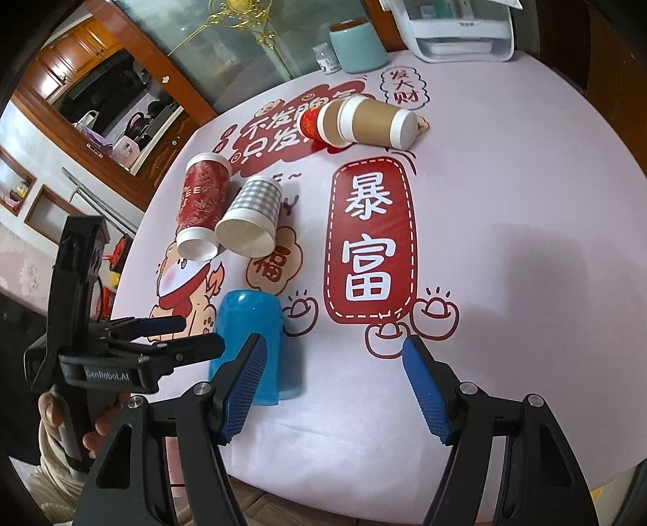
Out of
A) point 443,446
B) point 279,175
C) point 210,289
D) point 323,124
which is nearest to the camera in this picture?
point 443,446

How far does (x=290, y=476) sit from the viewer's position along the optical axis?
0.599ft

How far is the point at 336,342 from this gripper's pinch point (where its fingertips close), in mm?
94

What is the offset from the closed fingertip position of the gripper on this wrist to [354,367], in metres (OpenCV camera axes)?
(0.016, 0.042, 0.077)

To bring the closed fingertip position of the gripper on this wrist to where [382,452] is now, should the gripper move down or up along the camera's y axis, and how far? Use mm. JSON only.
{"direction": "down", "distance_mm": 110}

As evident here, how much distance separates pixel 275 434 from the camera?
0.21 metres

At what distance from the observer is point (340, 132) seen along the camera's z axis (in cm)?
28.5

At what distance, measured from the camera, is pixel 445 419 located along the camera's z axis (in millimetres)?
63

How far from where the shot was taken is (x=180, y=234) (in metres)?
0.29

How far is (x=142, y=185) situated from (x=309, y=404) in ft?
5.04

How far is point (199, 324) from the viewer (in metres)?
0.30

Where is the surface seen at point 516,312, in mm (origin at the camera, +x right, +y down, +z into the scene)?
(155, 30, 169)

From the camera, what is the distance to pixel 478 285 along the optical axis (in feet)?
0.63

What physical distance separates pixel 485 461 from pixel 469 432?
0.037ft

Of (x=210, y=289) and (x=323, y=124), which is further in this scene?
(x=210, y=289)

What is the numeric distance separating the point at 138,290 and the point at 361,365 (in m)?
0.50

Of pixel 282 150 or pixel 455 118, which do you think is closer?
pixel 455 118

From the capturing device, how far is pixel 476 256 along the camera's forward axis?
0.20 metres

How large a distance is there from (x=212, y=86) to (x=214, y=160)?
55.4 centimetres

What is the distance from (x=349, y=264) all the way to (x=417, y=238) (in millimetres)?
72

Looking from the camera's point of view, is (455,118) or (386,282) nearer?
(386,282)

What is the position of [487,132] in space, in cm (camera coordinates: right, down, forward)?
(20.4, -19.5, 24.4)

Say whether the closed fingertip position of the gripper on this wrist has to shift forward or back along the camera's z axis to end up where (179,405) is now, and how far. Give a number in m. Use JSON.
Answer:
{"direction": "back", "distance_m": 0.066}

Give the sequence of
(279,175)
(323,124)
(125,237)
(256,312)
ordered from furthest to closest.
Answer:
(125,237) → (279,175) → (323,124) → (256,312)

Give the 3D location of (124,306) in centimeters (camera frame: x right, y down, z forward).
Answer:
(-49.6, 6.9, 42.7)

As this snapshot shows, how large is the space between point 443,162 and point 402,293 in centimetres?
17.0

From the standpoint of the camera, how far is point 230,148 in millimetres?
474
